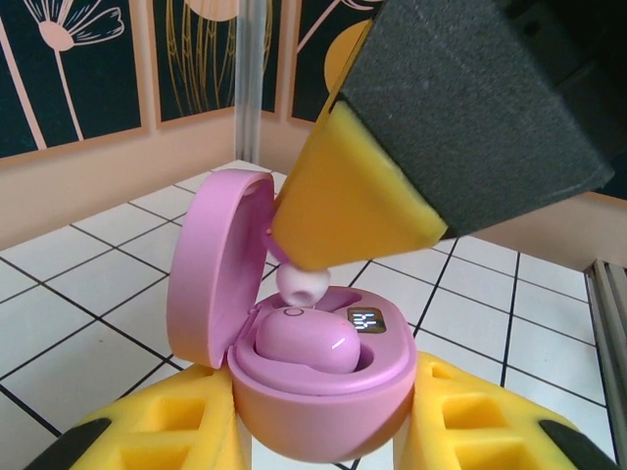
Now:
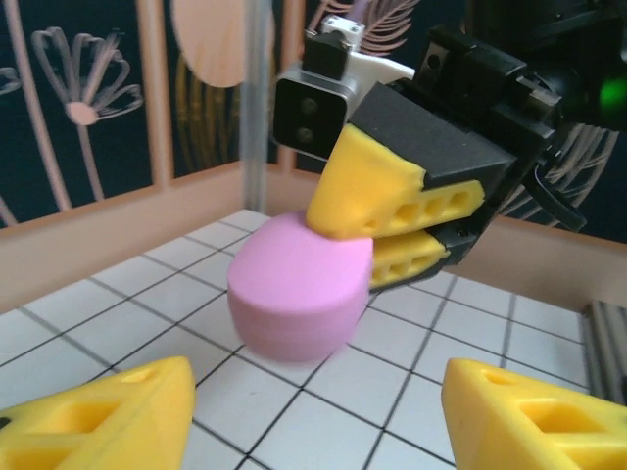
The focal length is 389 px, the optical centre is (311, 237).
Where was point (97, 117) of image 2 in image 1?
[73, 42]
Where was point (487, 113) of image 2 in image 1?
moved
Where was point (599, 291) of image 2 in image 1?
[603, 251]
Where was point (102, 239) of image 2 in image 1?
[84, 184]
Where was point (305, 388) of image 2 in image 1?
hidden
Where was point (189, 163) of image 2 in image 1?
[179, 104]
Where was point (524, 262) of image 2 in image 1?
[530, 221]
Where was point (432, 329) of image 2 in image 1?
[438, 286]
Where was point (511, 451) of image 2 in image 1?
on the gripper
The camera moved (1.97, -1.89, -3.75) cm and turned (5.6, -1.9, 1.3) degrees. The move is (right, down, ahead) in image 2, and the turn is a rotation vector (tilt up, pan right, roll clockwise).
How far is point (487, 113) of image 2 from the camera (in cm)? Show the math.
In image 1: it moved, so can't triangulate
Depth by eye ≈ 14.9 cm
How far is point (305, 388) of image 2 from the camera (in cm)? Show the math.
In image 1: hidden, so can't triangulate
Depth by eye ≈ 44.5 cm
